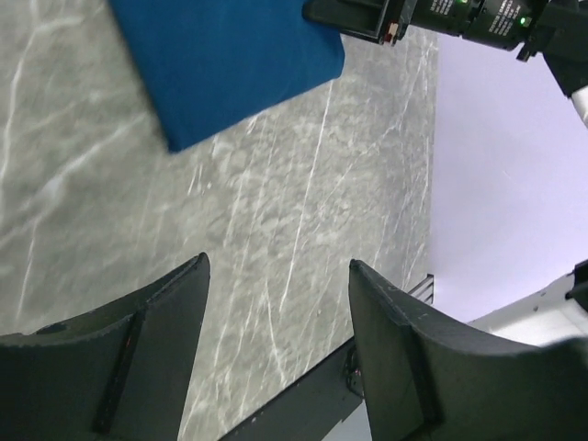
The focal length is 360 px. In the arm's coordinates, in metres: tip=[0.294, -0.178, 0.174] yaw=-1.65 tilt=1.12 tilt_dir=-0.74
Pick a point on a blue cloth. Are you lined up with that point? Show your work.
Blue cloth: pixel (217, 62)
Spot straight below the gripper: (102, 232)
Offset right in the image ≈ 0.089 m
Offset up in the image ≈ 0.135 m
Image right, in the arm's axes = (cos(yaw), sin(yaw)) = (cos(-1.65), sin(-1.65)) = (-0.079, -0.997)
Image up, in the arm's axes = (-sin(yaw), cos(yaw)) = (0.997, -0.079)
Move = offset right * image right + offset up * image up = 0.089 * (-0.079, -0.997) + 0.135 * (0.997, -0.079) = (0.128, -0.099) m
Target = tip + move = (0.294, -0.178) + (0.128, -0.099) = (0.422, -0.277) m
Distance to move = sqrt(0.128^2 + (-0.099)^2) = 0.162 m
Lined up (within 0.02 m)? 0.162 >= 0.02, so no
